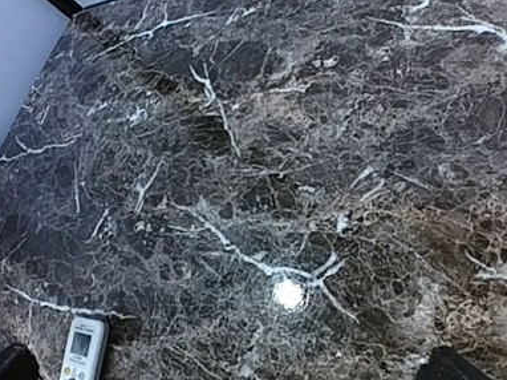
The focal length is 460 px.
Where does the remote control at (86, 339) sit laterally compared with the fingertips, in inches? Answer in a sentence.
Taken left-right from the claw, the remote control at (86, 339) is located 5.5 inches left.
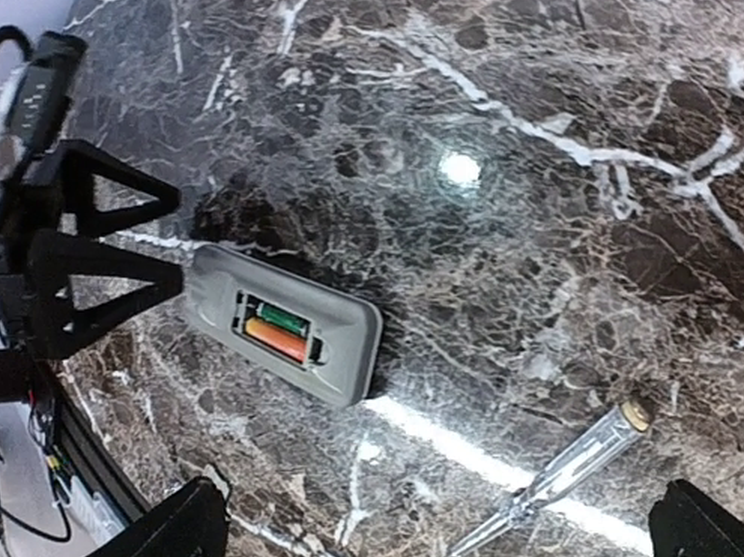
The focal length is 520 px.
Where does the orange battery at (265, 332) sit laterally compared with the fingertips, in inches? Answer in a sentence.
Taken left-right from the claw, the orange battery at (265, 332) is located 3.4 inches left.
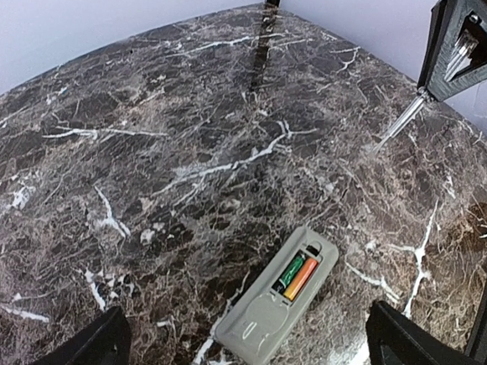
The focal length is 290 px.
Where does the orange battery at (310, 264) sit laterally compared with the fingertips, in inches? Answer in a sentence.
Taken left-right from the claw, the orange battery at (310, 264) is located 2.2 inches right.
